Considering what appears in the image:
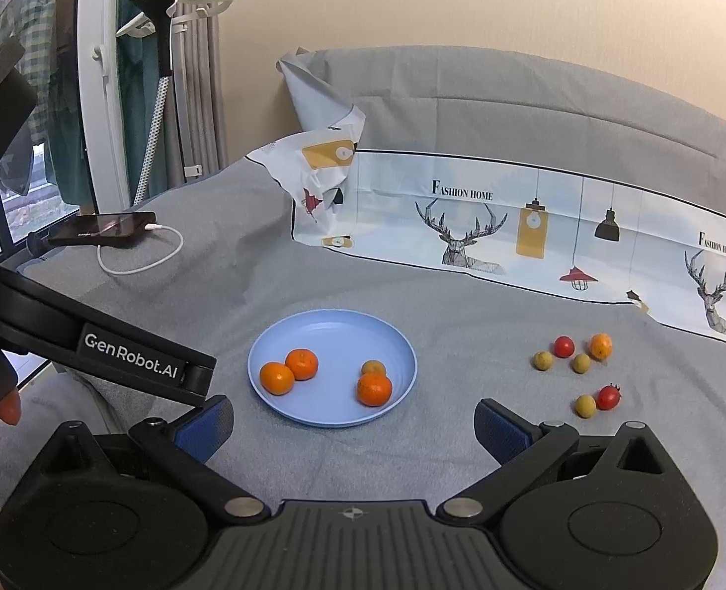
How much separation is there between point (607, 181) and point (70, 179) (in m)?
2.399

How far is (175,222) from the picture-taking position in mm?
452

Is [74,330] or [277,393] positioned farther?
[277,393]

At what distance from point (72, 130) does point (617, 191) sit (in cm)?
231.4

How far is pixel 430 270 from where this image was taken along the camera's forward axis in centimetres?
65.6

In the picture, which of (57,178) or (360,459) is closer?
(360,459)

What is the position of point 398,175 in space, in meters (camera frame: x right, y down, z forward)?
(0.075, -0.253, 0.755)

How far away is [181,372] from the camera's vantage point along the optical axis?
0.132 meters

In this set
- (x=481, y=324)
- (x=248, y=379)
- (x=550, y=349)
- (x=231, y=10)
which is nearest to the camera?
(x=248, y=379)

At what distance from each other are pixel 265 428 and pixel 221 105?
3.494ft

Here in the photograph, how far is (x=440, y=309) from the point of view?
561mm

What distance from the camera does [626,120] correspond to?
0.549 metres

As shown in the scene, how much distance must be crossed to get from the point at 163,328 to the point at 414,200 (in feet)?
1.822

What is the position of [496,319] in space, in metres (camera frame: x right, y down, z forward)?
(0.204, 0.036, 0.543)

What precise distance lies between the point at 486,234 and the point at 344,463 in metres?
0.572

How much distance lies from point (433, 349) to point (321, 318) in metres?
0.156

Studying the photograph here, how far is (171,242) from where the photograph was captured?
1.385ft

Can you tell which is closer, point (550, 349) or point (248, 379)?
point (248, 379)

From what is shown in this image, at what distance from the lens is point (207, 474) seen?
64 millimetres

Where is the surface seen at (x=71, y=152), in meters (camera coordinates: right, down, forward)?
(-1.596, -0.811, 1.467)

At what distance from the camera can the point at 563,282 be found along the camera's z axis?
2.062 feet

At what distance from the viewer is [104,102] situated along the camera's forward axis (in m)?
0.832

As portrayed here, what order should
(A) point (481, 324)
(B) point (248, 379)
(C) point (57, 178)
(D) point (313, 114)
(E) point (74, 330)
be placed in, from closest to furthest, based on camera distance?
(E) point (74, 330) < (B) point (248, 379) < (A) point (481, 324) < (D) point (313, 114) < (C) point (57, 178)
